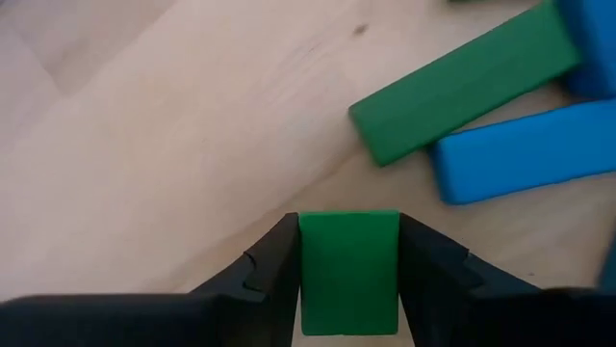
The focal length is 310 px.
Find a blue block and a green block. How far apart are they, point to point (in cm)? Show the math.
Blue block: at (551, 147), depth: about 10.4 cm
Green block: at (349, 239), depth: about 9.0 cm
Difference in the image plane: about 7.5 cm
Depth difference = 10.4 - 9.0 = 1.4 cm
Total distance = sqrt(difference in the image plane^2 + depth difference^2) = sqrt(7.5^2 + 1.4^2) = 7.6 cm
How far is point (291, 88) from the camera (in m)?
0.125
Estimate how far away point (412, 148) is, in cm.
10.9
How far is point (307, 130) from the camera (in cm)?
12.6
